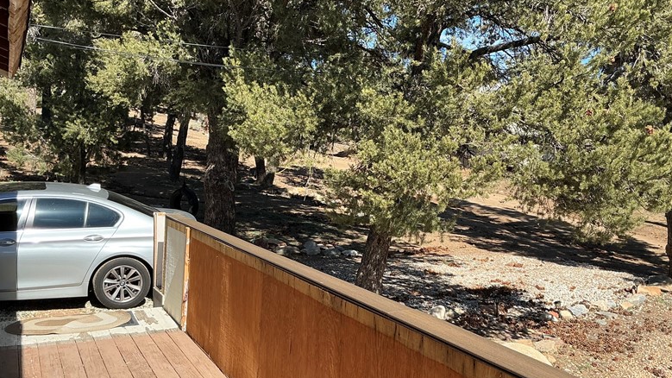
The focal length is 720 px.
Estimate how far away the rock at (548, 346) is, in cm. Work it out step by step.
Endpoints: (533, 343), (563, 343)
Physical size ≈ 31.3 cm
Size in the image = 563 − 533 = 30 px
Distance = focal length × physical size / size in the image = 720 × 31.3 / 30 = 751.2 cm
